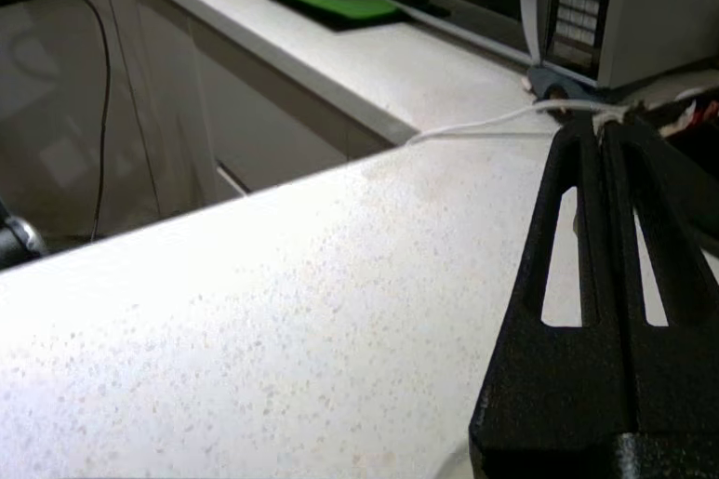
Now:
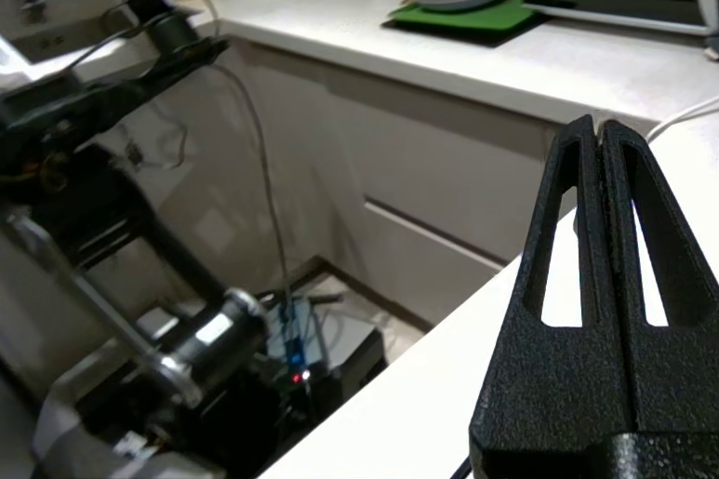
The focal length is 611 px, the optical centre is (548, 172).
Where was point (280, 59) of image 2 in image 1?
[160, 1]
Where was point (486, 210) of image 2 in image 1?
hidden
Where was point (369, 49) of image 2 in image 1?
[222, 8]
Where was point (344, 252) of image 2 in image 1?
hidden
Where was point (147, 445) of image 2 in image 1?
out of view
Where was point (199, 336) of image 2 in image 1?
out of view
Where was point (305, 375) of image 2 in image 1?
hidden
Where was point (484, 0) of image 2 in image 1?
out of view
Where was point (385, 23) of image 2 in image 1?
out of view
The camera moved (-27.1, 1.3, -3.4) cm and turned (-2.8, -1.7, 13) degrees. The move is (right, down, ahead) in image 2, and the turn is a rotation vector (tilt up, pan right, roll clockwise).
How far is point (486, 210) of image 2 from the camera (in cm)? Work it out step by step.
Match in image 1: hidden, so can't triangulate
Depth ≈ 111.7 cm
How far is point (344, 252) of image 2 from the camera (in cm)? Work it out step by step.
Match in image 1: hidden, so can't triangulate
Depth ≈ 164.4 cm
